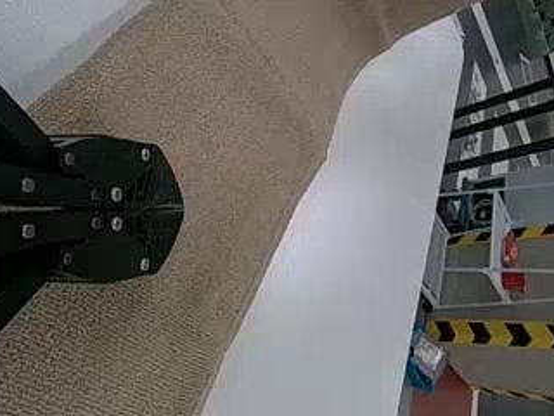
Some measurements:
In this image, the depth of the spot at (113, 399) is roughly 200 mm.
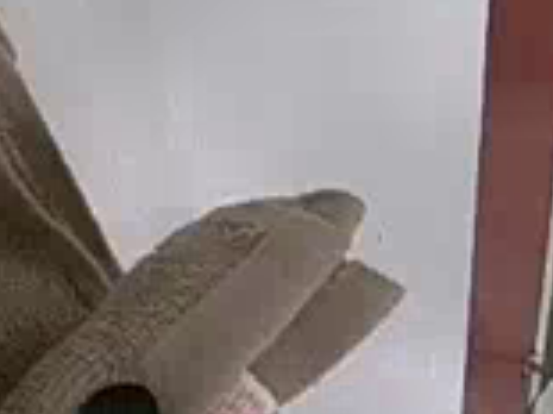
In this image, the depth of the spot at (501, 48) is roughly 2305 mm.
